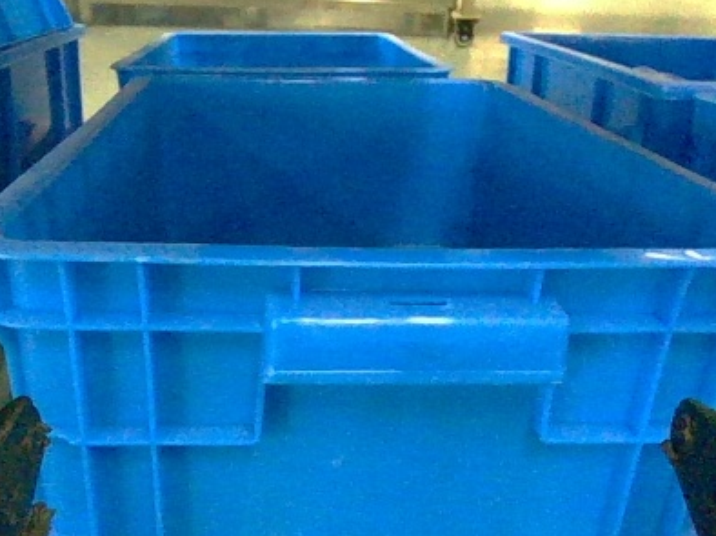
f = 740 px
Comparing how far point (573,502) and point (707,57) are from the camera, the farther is point (707,57).
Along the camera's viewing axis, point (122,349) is twenty-five centimetres out.
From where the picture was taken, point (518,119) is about fifty-eight centimetres away.
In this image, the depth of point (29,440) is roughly nine centimetres.
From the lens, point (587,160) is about forty-six centimetres away.
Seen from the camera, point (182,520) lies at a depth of twenty-nine centimetres.
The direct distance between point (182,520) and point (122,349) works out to eight centimetres.
